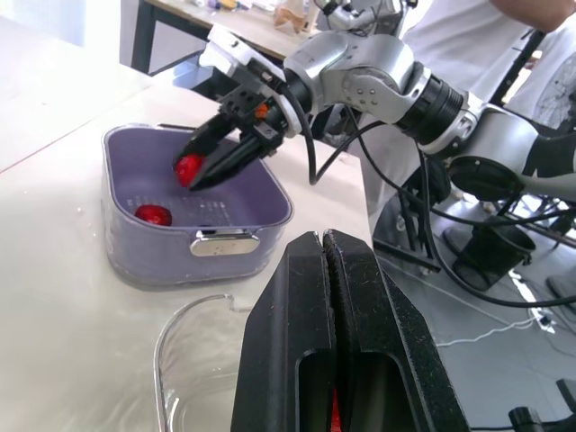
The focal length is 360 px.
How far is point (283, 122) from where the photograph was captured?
0.986 feet

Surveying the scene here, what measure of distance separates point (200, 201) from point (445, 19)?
846 mm

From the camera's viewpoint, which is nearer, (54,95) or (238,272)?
(238,272)

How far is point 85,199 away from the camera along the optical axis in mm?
333

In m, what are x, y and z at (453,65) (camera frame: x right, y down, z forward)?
(0.420, -0.385, 0.899)

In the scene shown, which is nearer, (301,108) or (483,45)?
(301,108)

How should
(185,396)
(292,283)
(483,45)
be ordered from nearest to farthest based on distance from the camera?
1. (292,283)
2. (185,396)
3. (483,45)

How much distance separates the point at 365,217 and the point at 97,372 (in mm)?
373

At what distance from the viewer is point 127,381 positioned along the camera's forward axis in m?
0.220

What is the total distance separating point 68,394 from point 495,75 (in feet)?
3.490

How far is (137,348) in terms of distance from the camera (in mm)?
239

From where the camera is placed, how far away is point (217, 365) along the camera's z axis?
0.249 m

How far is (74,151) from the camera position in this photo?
38.4cm

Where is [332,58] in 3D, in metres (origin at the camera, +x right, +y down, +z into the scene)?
(0.038, -0.135, 0.305)

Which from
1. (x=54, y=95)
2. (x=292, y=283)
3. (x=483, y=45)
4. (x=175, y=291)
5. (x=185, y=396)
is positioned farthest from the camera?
(x=483, y=45)

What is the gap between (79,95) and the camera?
0.487 metres

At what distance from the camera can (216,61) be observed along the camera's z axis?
0.907 feet

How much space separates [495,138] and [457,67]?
715mm

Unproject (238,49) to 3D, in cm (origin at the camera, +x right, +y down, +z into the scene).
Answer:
(-3.8, -12.6, 26.9)

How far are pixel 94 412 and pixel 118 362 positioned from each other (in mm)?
32

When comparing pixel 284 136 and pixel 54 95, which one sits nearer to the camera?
pixel 284 136

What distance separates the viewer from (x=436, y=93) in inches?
11.80

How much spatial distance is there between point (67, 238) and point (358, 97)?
10.88 inches
